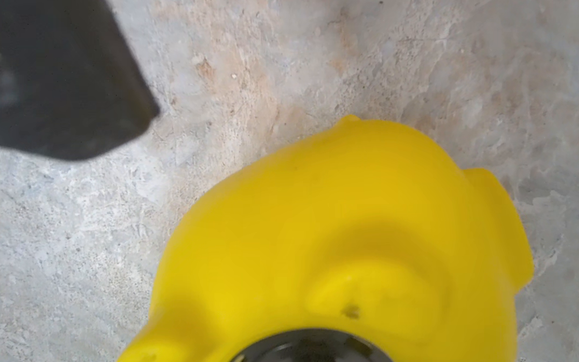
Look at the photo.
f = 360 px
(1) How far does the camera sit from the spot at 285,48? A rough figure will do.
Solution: 17 cm.
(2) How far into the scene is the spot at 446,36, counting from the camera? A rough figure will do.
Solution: 17 cm.
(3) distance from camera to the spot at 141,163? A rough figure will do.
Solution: 17 cm.
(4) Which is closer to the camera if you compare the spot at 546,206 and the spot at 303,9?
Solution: The spot at 303,9.
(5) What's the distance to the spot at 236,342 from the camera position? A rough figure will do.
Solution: 9 cm.
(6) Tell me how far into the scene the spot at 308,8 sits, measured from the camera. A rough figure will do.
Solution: 16 cm.
